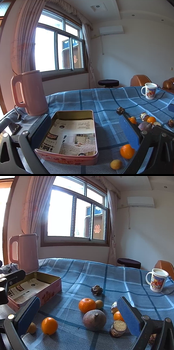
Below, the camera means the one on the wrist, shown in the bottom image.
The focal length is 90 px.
The dark wrinkled fruit seen at (96, 289) or point (134, 211): which one is farther away from the camera? Answer in JSON. -> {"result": "point (134, 211)"}
What depth does the camera see the squat lidded jar seen at (117, 328) at in millimetres? Answer in JSON. -> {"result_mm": 148}
Is it the dimpled orange mandarin seen at (87, 305) or the smooth glossy orange seen at (49, 325) that's farther from the camera? Answer in JSON. -> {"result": "dimpled orange mandarin"}
What's the z-distance of the white printed mug seen at (157, 281) from the camera in millimetres? Answer in JSON. -> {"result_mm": 337}
